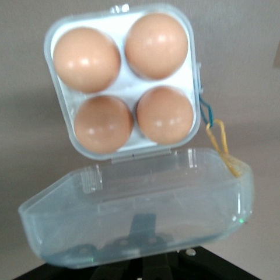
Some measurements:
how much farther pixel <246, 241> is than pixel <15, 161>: 1.8 inches
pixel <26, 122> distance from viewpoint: 8.2 inches
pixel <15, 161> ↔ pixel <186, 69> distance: 7.0 inches
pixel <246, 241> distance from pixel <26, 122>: 11.0 inches
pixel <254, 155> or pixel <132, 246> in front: pixel <132, 246>
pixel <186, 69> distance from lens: 6.2 inches
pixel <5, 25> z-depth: 7.2 inches
